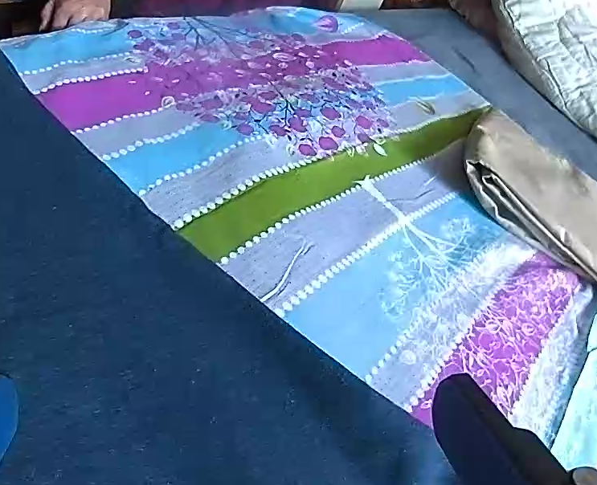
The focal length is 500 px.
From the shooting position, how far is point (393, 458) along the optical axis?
28.2 cm

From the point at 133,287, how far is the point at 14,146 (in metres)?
0.158

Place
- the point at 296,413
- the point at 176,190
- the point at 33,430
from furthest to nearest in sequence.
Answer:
the point at 176,190
the point at 296,413
the point at 33,430

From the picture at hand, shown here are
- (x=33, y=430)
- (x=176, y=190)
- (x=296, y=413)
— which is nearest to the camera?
(x=33, y=430)

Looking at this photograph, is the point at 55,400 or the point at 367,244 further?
the point at 367,244

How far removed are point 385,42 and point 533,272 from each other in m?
0.509

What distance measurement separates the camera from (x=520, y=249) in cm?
51.8

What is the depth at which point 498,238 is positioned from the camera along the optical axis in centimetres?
51.6

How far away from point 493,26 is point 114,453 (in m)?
1.280

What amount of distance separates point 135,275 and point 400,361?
0.196m

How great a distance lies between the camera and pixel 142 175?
37.5 centimetres

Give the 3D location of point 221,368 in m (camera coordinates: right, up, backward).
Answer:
(-0.045, -0.075, -0.286)

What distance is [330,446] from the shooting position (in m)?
0.278

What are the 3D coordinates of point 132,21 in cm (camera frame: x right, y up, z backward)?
(-20.8, 28.9, -57.0)

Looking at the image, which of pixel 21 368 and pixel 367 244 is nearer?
pixel 21 368

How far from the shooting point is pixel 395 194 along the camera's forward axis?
492mm

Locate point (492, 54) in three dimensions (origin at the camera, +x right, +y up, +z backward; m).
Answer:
(0.481, 0.443, -1.066)

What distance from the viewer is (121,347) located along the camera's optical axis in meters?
0.268

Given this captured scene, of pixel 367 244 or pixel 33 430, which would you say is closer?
pixel 33 430

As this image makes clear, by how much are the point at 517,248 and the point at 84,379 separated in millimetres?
456

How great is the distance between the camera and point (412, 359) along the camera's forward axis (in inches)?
13.96

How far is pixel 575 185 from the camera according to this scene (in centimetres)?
64.2

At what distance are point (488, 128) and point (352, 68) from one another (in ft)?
0.691
